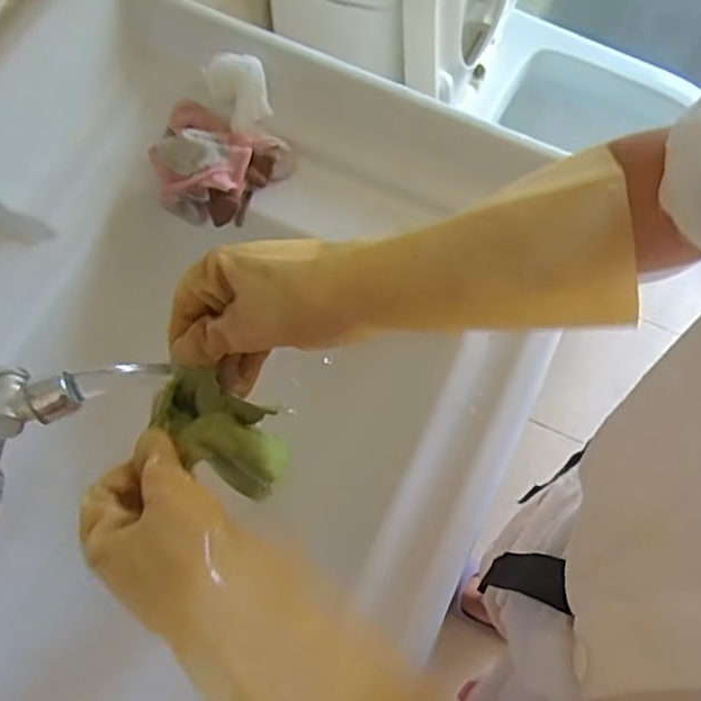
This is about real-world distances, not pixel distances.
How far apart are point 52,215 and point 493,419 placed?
1.206 feet

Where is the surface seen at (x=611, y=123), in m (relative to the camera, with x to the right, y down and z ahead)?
(0.428, -0.373, 1.109)

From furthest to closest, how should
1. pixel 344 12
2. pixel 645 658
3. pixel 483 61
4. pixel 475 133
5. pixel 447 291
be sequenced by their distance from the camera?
pixel 483 61, pixel 344 12, pixel 475 133, pixel 447 291, pixel 645 658

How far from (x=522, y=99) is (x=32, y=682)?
1.039 m

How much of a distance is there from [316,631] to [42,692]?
1.117 ft

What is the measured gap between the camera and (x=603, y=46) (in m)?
1.091

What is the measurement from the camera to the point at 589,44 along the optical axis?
109.4cm

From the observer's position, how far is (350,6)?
2.566 ft

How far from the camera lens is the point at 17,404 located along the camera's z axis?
1.167 ft

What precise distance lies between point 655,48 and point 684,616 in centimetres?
133.5

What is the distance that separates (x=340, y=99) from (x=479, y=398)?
258mm

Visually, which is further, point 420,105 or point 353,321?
point 420,105

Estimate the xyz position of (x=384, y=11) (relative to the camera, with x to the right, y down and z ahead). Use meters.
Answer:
(0.039, -0.386, 0.777)

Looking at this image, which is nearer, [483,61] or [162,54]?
[162,54]

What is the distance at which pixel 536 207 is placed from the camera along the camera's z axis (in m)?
0.341

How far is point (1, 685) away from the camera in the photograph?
1.715 feet

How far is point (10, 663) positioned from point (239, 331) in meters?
0.363

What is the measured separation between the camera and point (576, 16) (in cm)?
129.5

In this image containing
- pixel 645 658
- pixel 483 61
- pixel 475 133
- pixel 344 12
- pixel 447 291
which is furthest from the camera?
pixel 483 61

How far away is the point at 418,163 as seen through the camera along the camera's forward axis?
0.536m

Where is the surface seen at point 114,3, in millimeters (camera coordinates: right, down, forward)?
(-186, -273, 538)

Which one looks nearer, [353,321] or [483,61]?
[353,321]

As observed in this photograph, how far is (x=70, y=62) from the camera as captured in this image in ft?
1.721
